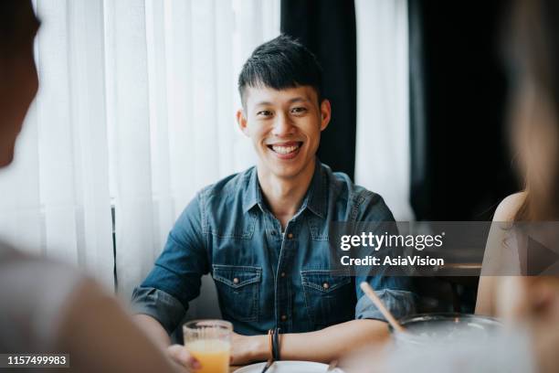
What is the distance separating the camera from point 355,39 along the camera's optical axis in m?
1.02

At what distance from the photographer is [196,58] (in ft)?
3.28

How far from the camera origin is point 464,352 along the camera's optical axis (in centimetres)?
52

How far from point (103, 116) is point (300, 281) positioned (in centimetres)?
48

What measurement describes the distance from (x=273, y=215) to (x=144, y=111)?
32cm

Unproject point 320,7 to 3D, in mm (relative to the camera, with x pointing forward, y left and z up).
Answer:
(1002, -80, 353)

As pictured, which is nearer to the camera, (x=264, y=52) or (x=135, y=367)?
(x=135, y=367)

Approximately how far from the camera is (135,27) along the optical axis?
0.94 metres

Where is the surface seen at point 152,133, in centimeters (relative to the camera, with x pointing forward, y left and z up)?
(98, 25, 10)

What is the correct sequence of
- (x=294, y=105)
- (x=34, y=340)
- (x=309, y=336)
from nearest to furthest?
(x=34, y=340) → (x=309, y=336) → (x=294, y=105)

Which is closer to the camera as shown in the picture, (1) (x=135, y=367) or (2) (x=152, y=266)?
(1) (x=135, y=367)

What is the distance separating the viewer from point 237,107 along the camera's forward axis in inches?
40.0

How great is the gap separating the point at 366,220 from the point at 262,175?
0.24 meters

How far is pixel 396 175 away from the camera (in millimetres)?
1022

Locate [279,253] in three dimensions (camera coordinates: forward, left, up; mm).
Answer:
(1001, -1, -132)

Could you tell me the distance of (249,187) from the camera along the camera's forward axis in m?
1.04

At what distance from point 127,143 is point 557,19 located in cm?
81

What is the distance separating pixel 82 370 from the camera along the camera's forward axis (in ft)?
1.05

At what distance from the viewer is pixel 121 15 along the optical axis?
0.93 m

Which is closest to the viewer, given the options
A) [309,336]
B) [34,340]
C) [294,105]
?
[34,340]

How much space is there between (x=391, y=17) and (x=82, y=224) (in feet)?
2.28

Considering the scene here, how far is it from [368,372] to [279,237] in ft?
1.19

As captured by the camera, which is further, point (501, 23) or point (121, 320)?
point (501, 23)
